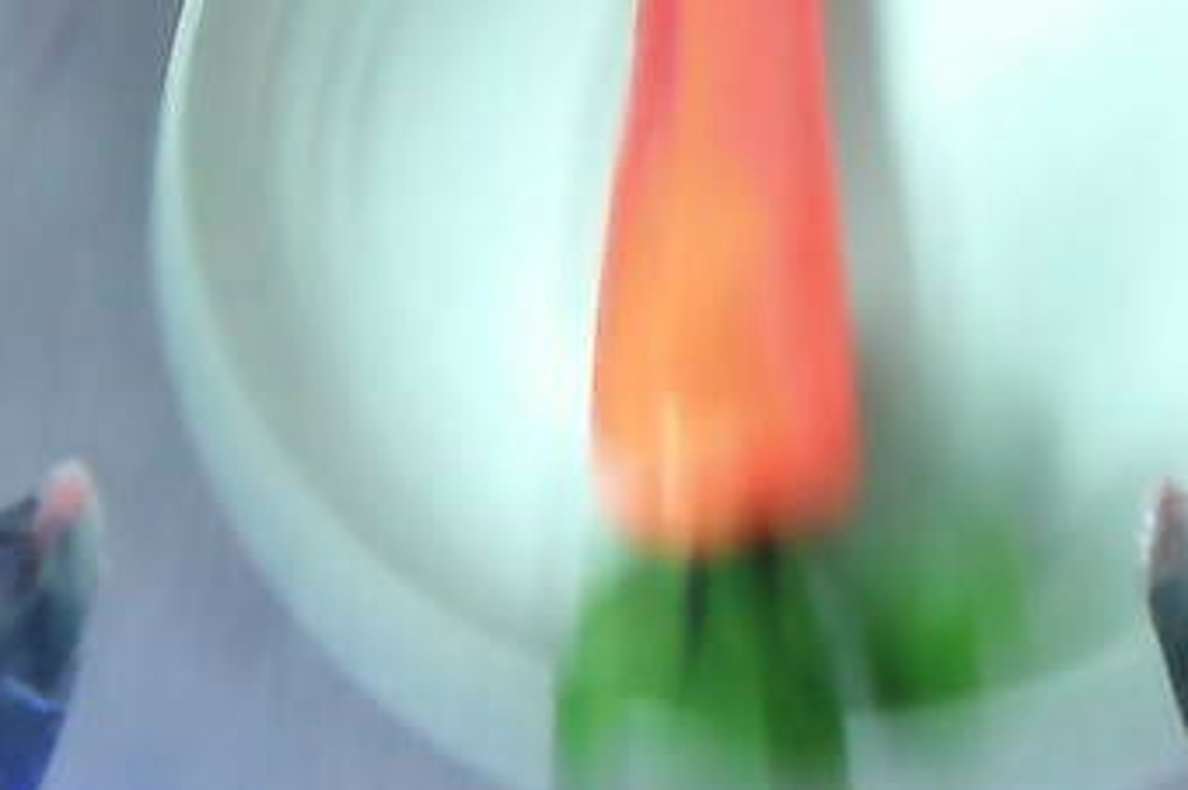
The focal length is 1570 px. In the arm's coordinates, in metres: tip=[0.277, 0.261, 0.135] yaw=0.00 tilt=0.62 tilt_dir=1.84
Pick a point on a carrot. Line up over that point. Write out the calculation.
Carrot: pixel (721, 347)
Spot straight below the gripper: (737, 547)
Offset right in the picture ≈ -0.001 m
Offset up in the picture ≈ 0.026 m
Picture right, in the arm's axes = (cos(yaw), sin(yaw)) = (cos(0.00), sin(0.00)) = (1.000, 0.000)
Picture up, in the arm's axes = (-sin(yaw), cos(yaw)) = (0.000, 1.000)
Move = offset right × picture right + offset up × picture up = -0.001 × (1.000, 0.000) + 0.026 × (0.000, 1.000) = (-0.001, 0.026) m
New position = tip + move = (0.277, 0.261) + (-0.001, 0.026) = (0.276, 0.287) m
Length of the move = √((-0.001)² + 0.026²) = 0.026 m
Lined up already (within 0.02 m)? 0.026 ≥ 0.02, so no
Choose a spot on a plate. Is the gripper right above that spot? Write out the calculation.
Plate: pixel (1186, 99)
Spot straight below the gripper: (737, 547)
Offset right in the picture ≈ 0.066 m
Offset up in the picture ≈ 0.068 m
Picture right, in the arm's axes = (cos(yaw), sin(yaw)) = (cos(0.00), sin(0.00)) = (1.000, 0.000)
Picture up, in the arm's axes = (-sin(yaw), cos(yaw)) = (0.000, 1.000)
Move = offset right × picture right + offset up × picture up = 0.066 × (1.000, 0.000) + 0.068 × (0.000, 1.000) = (0.066, 0.068) m
New position = tip + move = (0.277, 0.261) + (0.066, 0.068) = (0.343, 0.329) m
Length of the move = √(0.066² + 0.068²) = 0.095 m
Lined up (within 0.02 m)? 0.095 ≥ 0.02, so no
